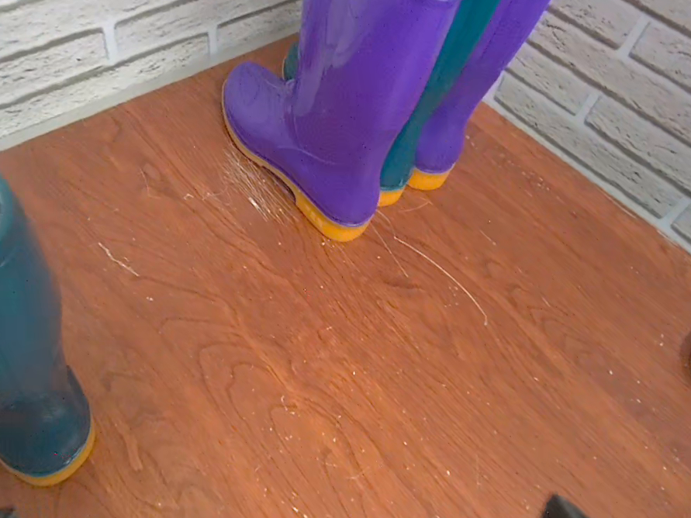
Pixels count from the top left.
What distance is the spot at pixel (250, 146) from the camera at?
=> Around 53.4 centimetres
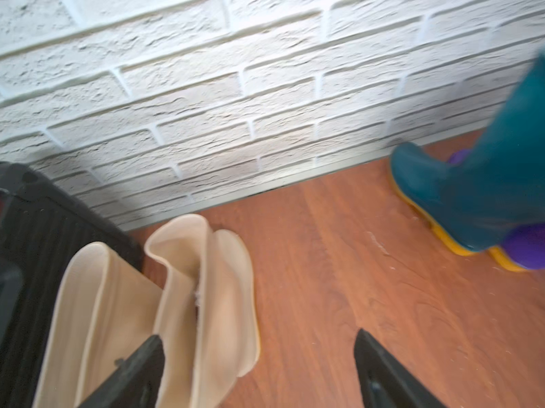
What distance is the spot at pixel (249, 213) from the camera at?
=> Around 52.5 centimetres
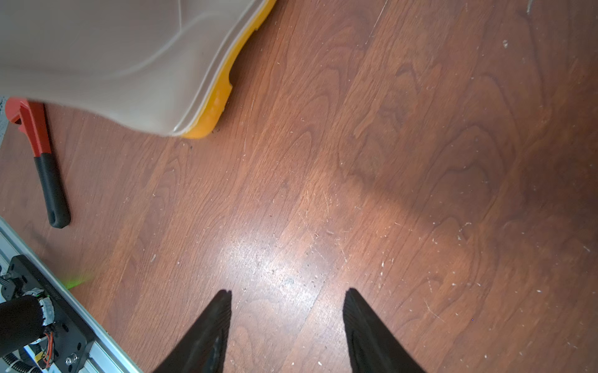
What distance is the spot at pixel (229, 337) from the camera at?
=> Around 23.2 centimetres
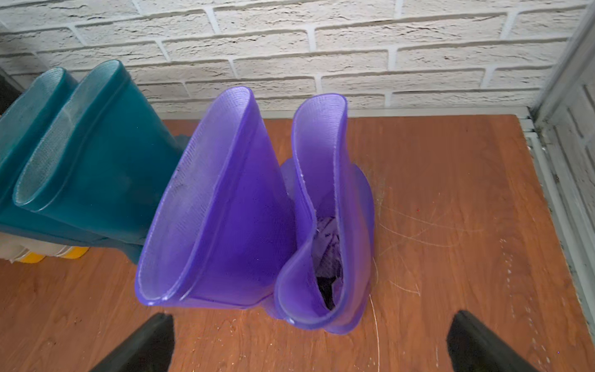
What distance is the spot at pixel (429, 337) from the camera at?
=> Around 35.8 centimetres
